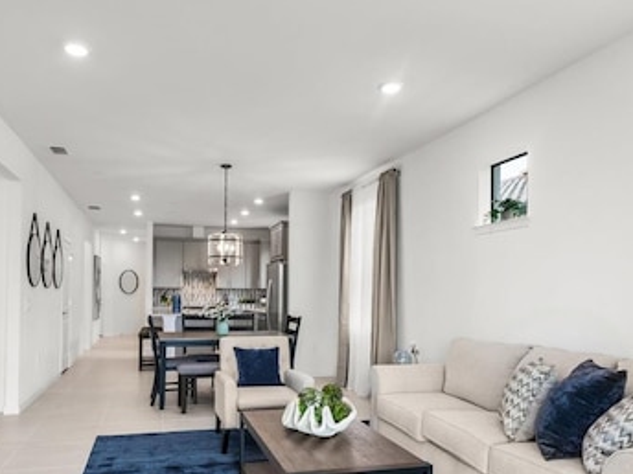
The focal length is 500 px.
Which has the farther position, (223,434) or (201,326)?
(201,326)

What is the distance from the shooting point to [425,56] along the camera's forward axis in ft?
11.5

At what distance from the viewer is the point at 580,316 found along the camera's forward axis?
3469 mm

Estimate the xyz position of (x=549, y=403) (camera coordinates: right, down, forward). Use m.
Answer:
(1.17, 0.86, 2.60)

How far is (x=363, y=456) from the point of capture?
7.79 ft

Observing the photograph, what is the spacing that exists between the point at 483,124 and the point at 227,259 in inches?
149

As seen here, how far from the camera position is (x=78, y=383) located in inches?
259

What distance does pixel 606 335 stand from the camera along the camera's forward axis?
3272mm

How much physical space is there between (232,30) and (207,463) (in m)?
2.95

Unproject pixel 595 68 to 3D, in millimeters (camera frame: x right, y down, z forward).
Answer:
(1748, -1037, 3554)

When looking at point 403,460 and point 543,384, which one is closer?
point 403,460

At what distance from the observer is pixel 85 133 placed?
4832 millimetres

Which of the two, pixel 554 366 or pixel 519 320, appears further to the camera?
pixel 519 320

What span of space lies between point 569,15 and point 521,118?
3.68ft

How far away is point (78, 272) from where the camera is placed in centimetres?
903

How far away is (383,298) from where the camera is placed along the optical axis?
230 inches

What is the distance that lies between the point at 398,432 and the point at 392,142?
116 inches

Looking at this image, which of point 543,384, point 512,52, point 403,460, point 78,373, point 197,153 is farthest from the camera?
point 78,373

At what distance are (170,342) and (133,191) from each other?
128 inches

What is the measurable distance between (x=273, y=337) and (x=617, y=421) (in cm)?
309

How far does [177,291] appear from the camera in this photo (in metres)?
11.6

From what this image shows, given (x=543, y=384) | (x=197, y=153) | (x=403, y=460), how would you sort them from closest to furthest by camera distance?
(x=403, y=460) < (x=543, y=384) < (x=197, y=153)

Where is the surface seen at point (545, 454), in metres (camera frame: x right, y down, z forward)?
(1.09, 1.06, 2.42)
